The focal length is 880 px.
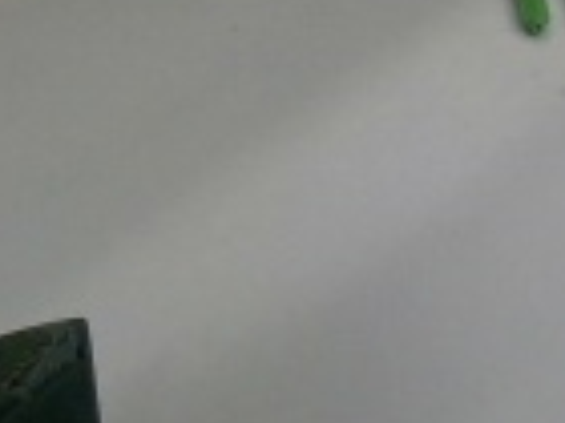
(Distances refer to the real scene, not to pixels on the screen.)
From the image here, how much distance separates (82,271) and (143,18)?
76 millimetres

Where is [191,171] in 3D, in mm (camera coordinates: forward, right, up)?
(195, -18, 8)

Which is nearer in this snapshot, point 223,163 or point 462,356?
point 462,356

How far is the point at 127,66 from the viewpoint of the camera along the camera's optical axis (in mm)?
215

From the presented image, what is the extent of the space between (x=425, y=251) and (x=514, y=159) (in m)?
0.03

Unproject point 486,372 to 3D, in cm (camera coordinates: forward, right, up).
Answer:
(16.0, 3.8, -3.0)

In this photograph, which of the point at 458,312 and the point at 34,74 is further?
the point at 34,74

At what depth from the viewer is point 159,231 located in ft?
0.61

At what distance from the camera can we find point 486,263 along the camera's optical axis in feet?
0.58

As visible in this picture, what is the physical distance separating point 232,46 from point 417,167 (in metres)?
0.06

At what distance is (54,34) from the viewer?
222 mm

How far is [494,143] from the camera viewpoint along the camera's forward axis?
19.7 centimetres

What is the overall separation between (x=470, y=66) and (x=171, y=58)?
0.07m

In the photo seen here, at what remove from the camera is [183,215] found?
187mm

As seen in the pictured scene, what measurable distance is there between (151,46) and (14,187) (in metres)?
0.05

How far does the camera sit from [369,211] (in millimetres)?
187

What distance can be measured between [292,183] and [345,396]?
0.05 m

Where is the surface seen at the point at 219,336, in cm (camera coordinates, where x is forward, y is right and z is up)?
(16.9, -1.1, -2.4)

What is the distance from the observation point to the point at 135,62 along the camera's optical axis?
21.6cm

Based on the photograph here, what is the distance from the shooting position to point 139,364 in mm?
166
